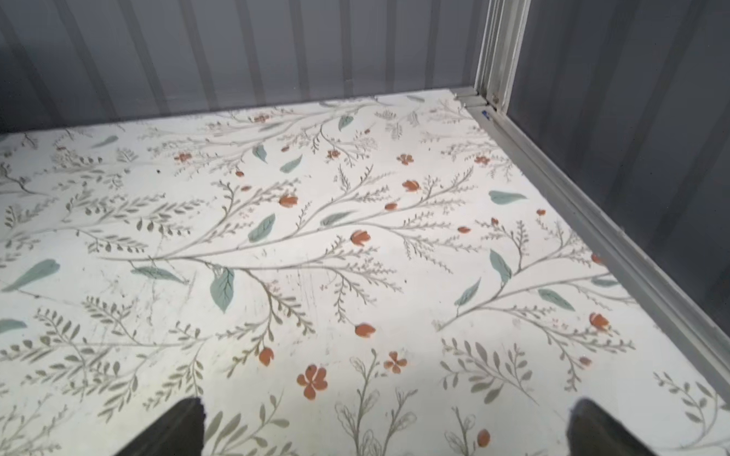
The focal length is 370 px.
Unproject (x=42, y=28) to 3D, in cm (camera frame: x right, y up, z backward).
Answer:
(-32.4, 19.0, -38.3)

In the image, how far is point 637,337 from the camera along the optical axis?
0.212 meters

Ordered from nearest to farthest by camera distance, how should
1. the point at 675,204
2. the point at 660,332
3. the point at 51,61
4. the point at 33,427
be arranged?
1. the point at 33,427
2. the point at 660,332
3. the point at 675,204
4. the point at 51,61

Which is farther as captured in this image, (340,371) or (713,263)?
(713,263)

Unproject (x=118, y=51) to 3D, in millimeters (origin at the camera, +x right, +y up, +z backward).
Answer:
(-265, 181, -407)

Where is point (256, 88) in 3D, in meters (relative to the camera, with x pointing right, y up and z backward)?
(-0.134, 0.163, -0.459)

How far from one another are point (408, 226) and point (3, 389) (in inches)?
9.70

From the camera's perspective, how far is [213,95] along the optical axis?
45.4 centimetres

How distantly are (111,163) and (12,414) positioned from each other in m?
0.221

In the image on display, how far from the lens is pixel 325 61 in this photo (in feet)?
1.488

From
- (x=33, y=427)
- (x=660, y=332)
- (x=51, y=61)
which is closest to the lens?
(x=33, y=427)

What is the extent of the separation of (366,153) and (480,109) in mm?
187

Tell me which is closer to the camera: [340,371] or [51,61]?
[340,371]

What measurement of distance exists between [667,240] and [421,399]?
255 mm

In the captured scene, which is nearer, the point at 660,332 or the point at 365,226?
the point at 660,332

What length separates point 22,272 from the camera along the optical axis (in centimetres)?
26.5

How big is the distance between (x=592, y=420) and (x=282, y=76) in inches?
17.99

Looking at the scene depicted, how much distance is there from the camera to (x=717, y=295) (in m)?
0.261

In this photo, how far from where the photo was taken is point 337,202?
30.6 centimetres

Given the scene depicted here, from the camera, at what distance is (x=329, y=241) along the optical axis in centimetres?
27.5

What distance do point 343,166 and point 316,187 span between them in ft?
0.120

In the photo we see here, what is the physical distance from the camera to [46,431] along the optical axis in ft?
0.626

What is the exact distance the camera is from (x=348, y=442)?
0.182 metres
